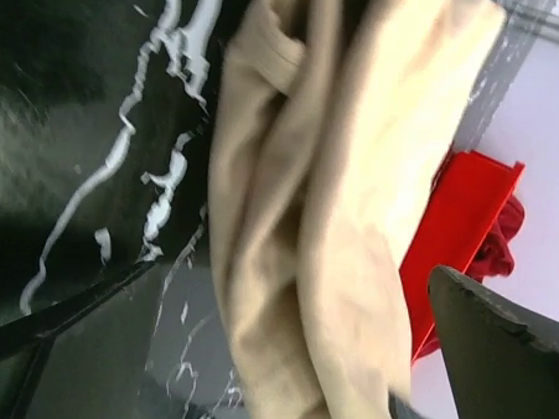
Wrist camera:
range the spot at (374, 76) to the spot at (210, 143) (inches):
2
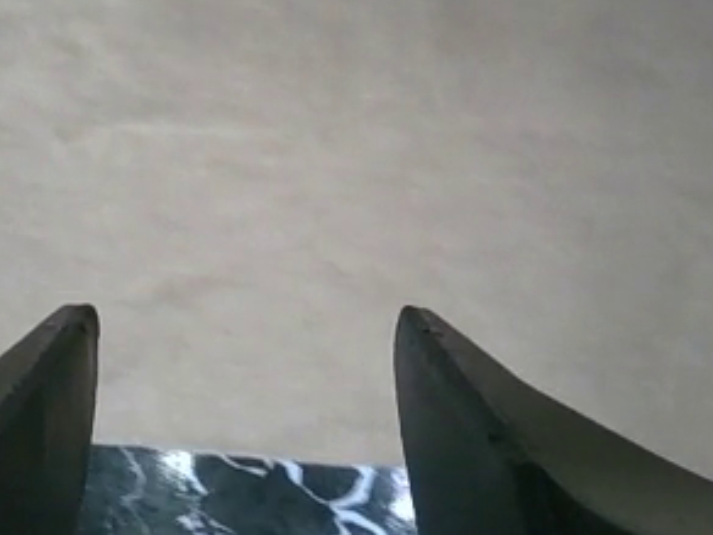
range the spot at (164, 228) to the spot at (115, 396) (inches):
3
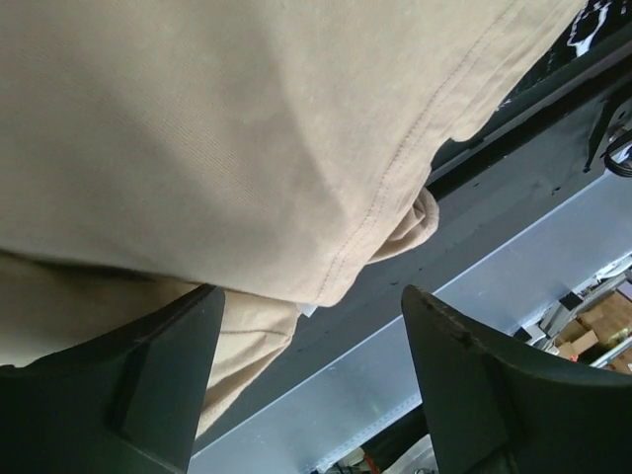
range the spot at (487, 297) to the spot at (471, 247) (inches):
6
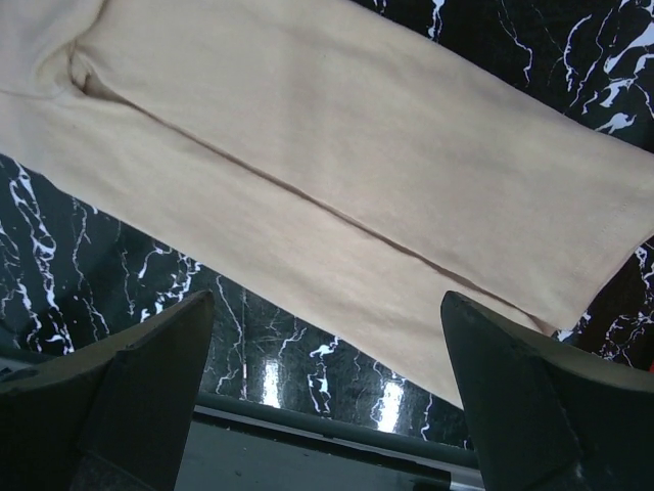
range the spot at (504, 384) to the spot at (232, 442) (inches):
15
